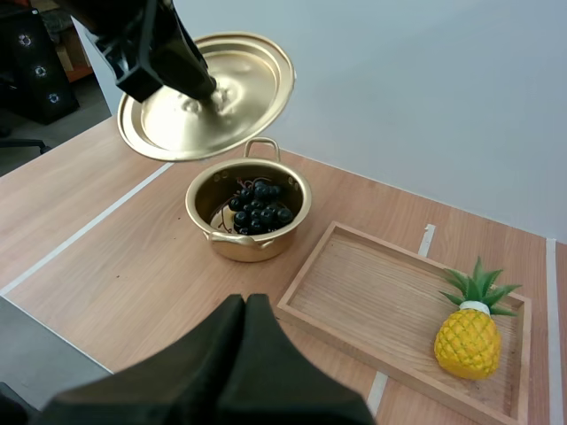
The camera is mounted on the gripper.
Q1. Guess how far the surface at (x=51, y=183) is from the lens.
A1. The surface at (x=51, y=183) sits 57.1 cm from the camera.

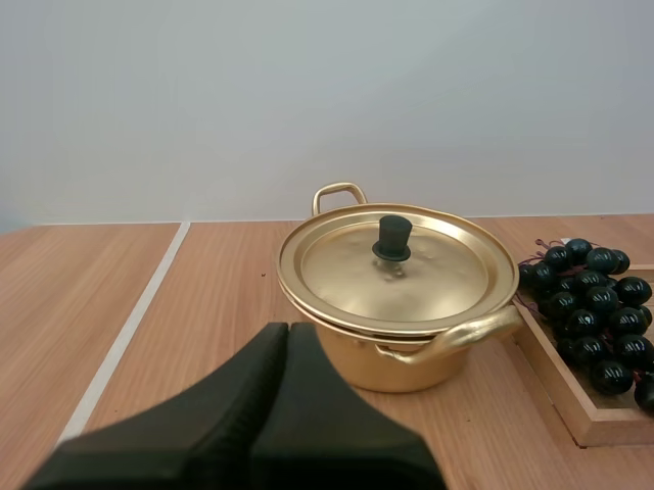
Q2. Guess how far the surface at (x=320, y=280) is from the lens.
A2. The surface at (x=320, y=280) sits 27.1 cm from the camera.

